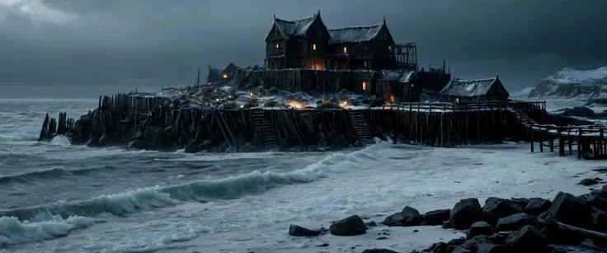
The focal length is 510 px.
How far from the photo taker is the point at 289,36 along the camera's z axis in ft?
220

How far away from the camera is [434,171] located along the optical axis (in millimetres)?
29500

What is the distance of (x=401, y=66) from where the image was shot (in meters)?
70.4

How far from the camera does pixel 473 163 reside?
33.1 metres

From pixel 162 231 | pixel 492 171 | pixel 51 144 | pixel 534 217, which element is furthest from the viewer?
pixel 51 144

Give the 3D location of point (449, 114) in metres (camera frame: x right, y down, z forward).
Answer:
(12.88, -1.02, 45.09)

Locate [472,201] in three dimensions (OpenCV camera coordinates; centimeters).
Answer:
(497, 220, 1502)

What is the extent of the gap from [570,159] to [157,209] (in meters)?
25.6

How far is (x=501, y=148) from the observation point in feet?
140

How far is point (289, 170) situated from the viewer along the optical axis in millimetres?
32750

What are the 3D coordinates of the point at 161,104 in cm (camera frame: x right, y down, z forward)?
(-1500, -235, 5403)

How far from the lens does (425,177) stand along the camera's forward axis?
2727 cm

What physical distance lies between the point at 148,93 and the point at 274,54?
58.6ft

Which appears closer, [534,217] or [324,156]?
[534,217]

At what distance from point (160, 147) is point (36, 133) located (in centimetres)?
3339

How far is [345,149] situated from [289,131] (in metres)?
5.54

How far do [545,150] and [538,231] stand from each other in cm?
3045

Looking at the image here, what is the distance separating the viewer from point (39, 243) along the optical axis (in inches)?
620

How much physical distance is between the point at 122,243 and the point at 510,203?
37.7 feet

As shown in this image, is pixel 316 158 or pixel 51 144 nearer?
pixel 316 158

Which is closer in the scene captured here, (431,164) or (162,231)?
(162,231)

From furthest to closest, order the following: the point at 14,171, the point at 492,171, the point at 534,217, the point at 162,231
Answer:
the point at 14,171 → the point at 492,171 → the point at 162,231 → the point at 534,217

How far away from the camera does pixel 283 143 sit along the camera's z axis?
4544 centimetres
